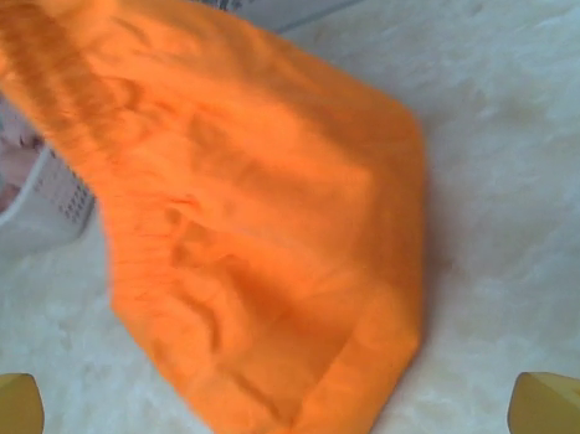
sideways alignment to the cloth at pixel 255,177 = Left by 10 mm.
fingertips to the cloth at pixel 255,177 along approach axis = 177 mm.
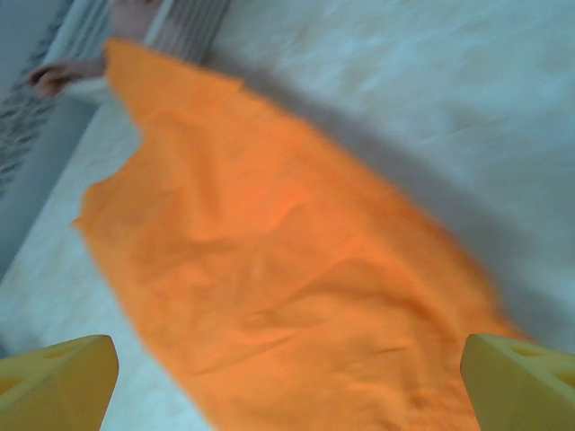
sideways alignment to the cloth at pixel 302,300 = Right by 12 mm.
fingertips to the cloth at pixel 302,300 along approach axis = 166 mm.
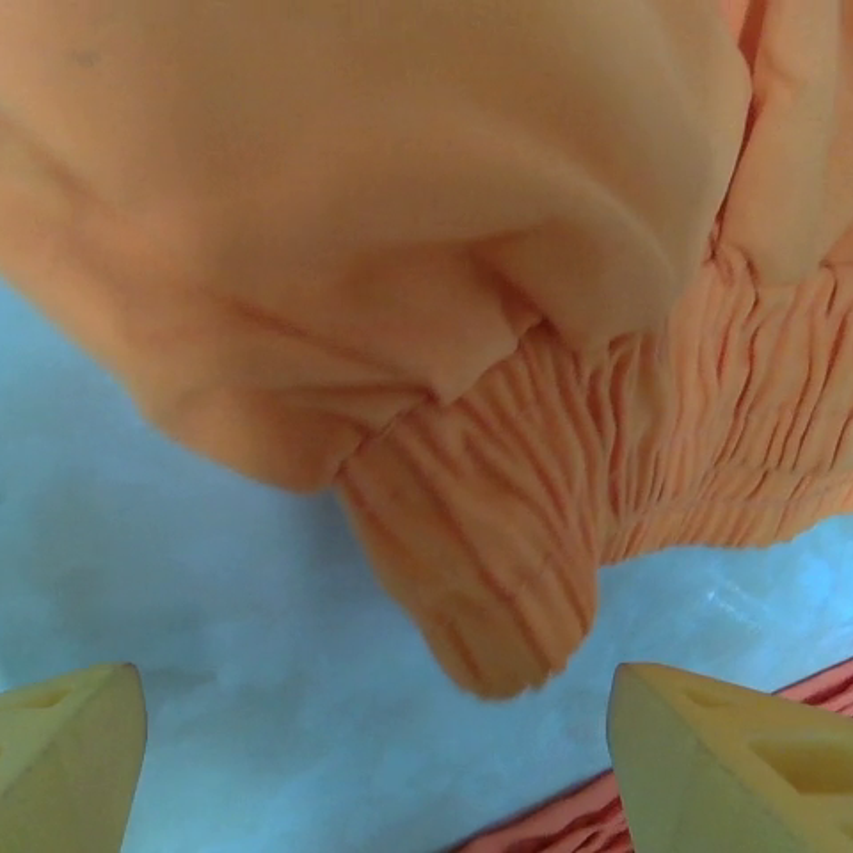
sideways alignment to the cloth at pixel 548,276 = Right by 20 mm.
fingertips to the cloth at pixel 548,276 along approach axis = 15 mm.
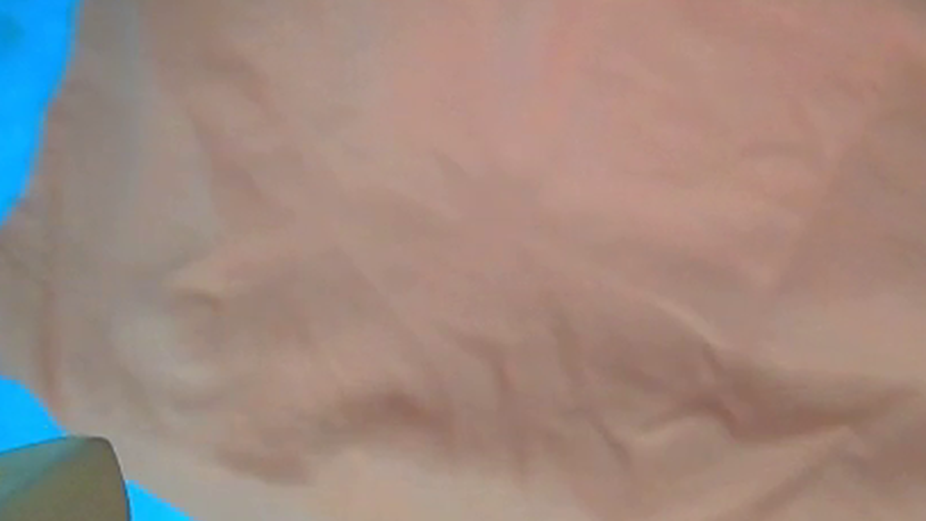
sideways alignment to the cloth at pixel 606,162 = Right by 13 mm.
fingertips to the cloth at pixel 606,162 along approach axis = 144 mm.
